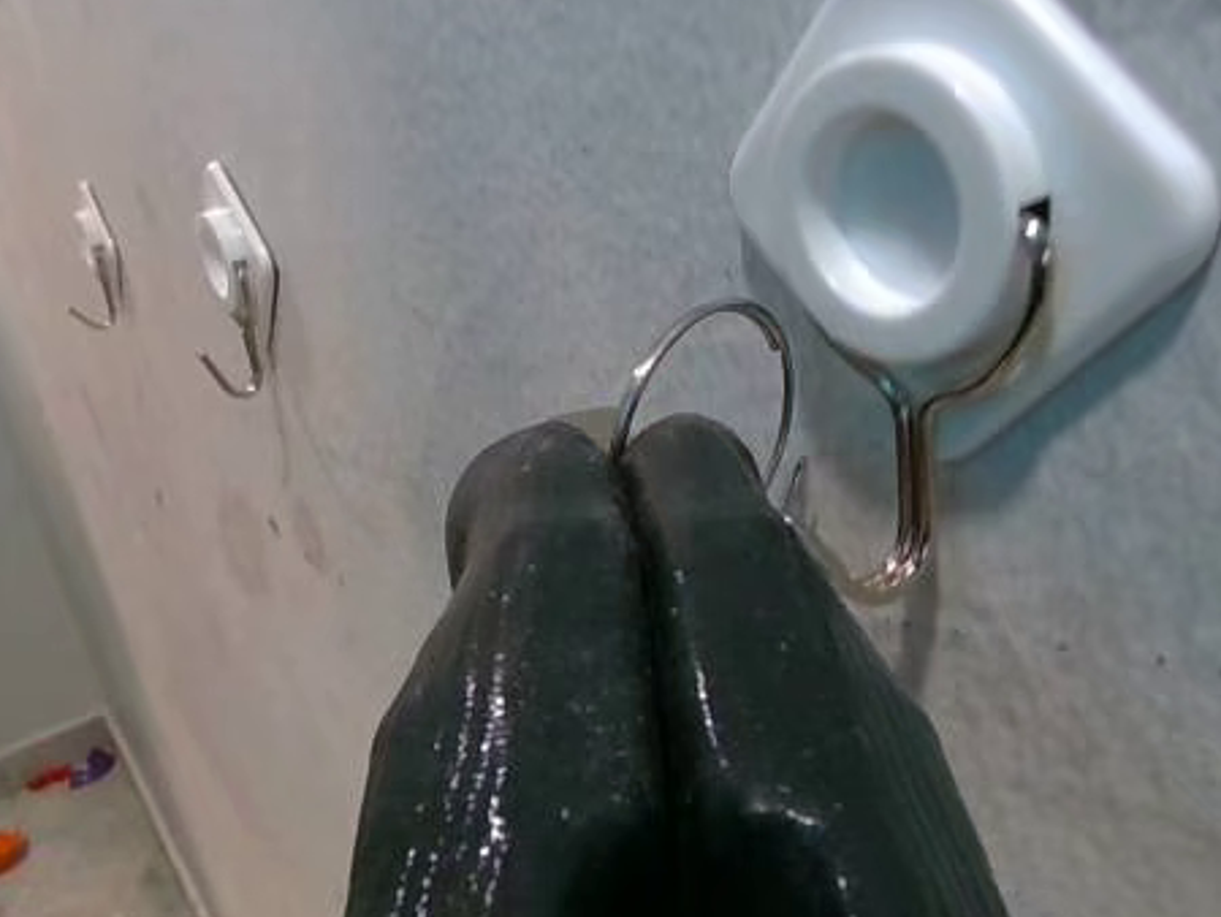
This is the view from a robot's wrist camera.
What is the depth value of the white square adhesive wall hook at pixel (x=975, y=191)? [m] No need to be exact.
0.09 metres
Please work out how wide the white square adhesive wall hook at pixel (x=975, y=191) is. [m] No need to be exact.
0.04 metres
